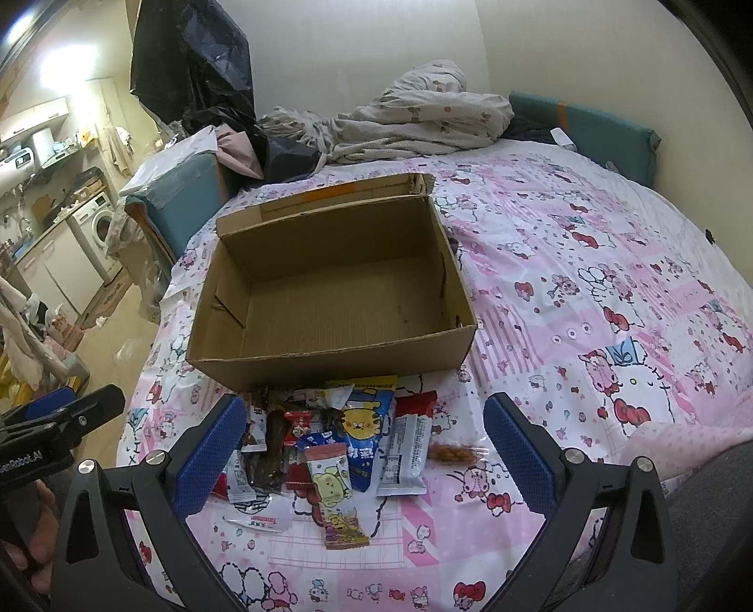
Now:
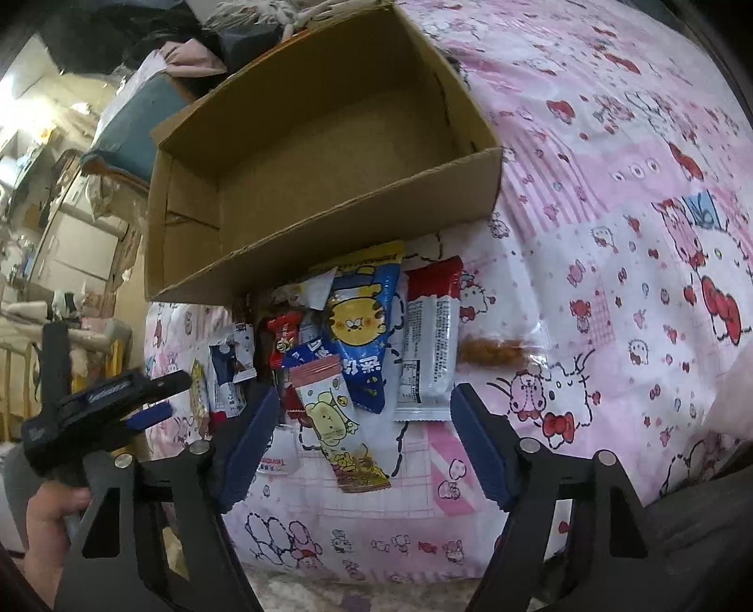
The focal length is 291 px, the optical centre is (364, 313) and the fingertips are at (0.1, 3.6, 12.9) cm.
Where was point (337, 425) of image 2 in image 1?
[337, 491]
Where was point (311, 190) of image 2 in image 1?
[333, 323]
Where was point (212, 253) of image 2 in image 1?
[235, 345]
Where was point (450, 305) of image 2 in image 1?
[426, 422]
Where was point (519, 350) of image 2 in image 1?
[471, 451]
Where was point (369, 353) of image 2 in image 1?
[366, 445]
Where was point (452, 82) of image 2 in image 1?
[452, 269]
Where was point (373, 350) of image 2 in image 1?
[370, 444]
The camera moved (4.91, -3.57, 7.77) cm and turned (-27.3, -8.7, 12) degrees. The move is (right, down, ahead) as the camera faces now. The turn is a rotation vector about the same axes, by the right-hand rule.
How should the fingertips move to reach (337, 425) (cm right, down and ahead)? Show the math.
Same point in image 1: (337, 491)
Lens distortion: too large to triangulate
Estimated depth ≈ 17.1 cm
Right of the camera ≈ -1.7 cm
Down from the camera ≈ 7.0 cm
From the fingertips = (right, down, depth) − fingertips = (-1.7, 7.0, 17.1) − (0.1, 3.6, 12.9) = (-1.8, 3.4, 4.2) cm
Between the fingers? no
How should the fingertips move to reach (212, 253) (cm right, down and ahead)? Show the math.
Same point in image 1: (235, 345)
Lens distortion: too large to triangulate
Estimated depth ≈ 29.0 cm
Right of the camera ≈ -17.1 cm
Down from the camera ≈ -6.7 cm
From the fingertips = (right, down, depth) − fingertips = (-17.1, -6.7, 29.0) − (0.1, 3.6, 12.9) = (-17.2, -10.3, 16.1) cm
Between the fingers? no
